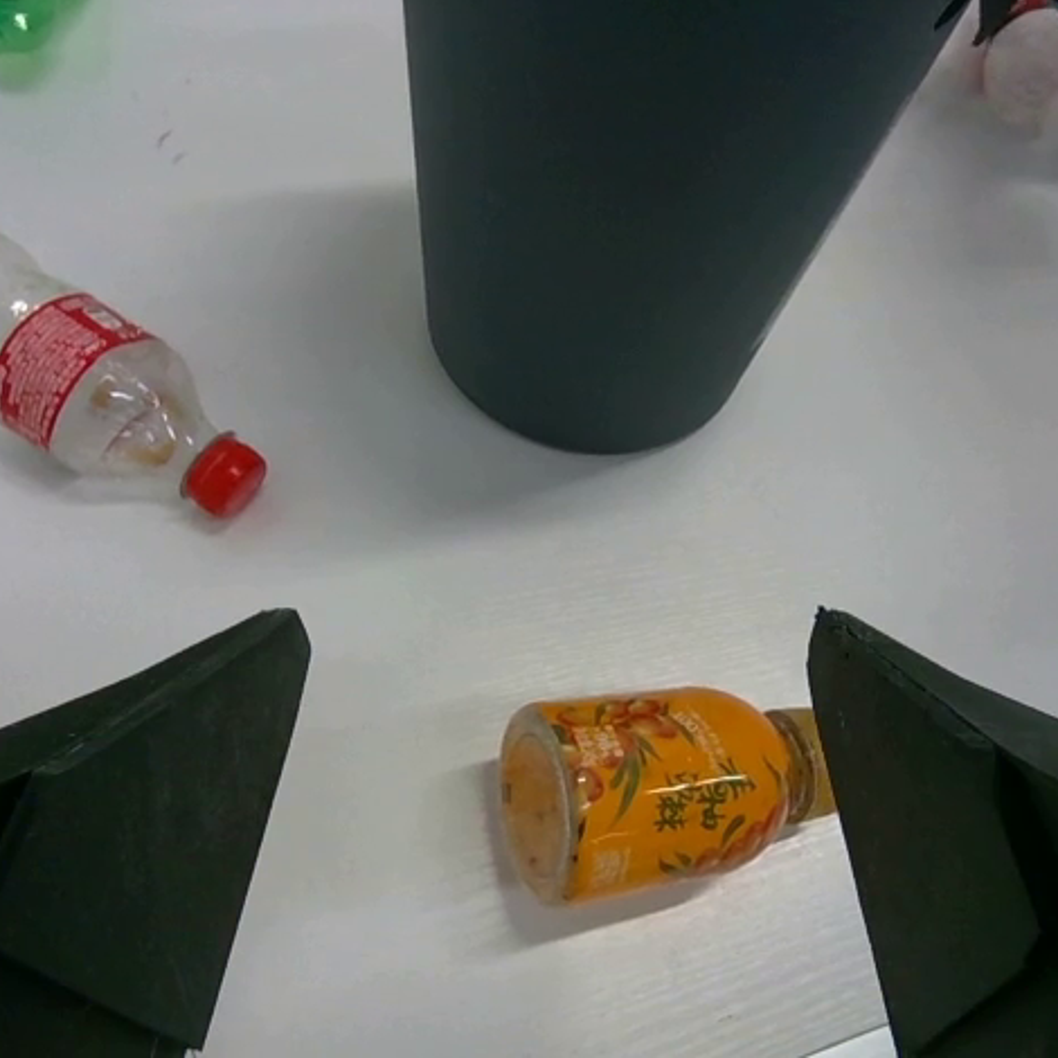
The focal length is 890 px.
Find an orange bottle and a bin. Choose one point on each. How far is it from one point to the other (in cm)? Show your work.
Orange bottle: at (647, 793), depth ≈ 26.5 cm
Bin: at (647, 203), depth ≈ 26.6 cm
Offset in the image plane ≈ 17.8 cm
Depth offset = 26.6 − 26.5 = 0.1 cm
Straight-line distance = √(offset in the image plane² + depth offset²) = √(17.8² + 0.1²) = 17.8 cm
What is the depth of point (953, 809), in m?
0.092
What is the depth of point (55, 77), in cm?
45.8
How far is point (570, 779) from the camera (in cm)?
25.9
